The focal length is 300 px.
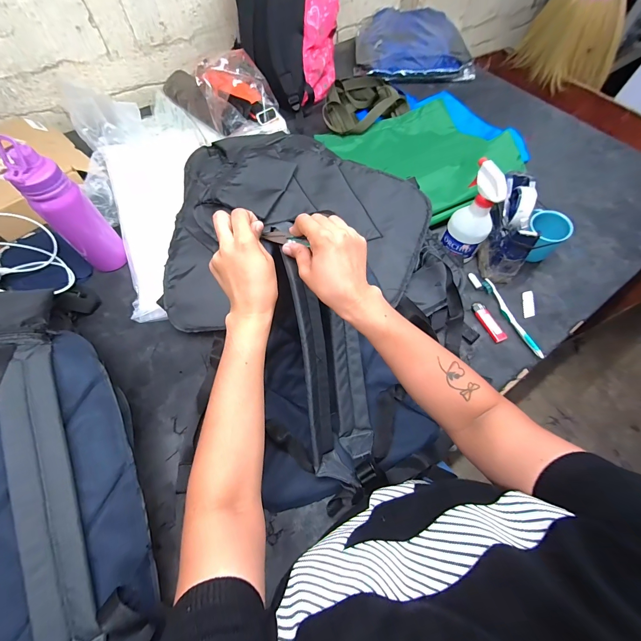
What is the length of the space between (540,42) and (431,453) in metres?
1.838

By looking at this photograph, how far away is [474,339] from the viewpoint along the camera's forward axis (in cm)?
55.1

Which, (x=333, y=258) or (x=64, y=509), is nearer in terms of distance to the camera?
(x=333, y=258)

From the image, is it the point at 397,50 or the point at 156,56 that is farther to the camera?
the point at 397,50

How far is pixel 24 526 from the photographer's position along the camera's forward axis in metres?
0.331

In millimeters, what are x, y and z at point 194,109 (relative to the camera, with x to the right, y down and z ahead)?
(-329, -553, 775)

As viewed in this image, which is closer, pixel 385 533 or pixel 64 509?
pixel 385 533

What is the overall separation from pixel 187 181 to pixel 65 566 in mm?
671

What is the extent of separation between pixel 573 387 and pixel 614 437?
239 millimetres

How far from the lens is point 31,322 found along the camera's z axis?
17.35 inches

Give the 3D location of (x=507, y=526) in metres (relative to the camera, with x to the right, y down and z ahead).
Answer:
(0.139, 0.154, 0.220)

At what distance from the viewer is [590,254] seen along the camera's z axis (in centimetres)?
66.7

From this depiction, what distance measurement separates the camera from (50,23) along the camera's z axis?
2.358ft

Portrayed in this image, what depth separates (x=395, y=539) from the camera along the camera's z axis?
24.9 centimetres

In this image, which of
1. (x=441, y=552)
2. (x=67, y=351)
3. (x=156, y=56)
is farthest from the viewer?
(x=156, y=56)

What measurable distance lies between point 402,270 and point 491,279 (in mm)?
209

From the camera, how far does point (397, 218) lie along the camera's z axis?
598mm

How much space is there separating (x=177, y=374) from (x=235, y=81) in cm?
68.0

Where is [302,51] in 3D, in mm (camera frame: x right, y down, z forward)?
(-49, -717, 788)

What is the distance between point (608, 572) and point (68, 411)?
1.812ft

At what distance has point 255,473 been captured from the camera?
30.9 cm

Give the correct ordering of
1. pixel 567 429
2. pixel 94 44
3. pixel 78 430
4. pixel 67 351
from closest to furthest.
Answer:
pixel 78 430
pixel 67 351
pixel 94 44
pixel 567 429

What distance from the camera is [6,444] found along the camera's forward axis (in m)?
0.353
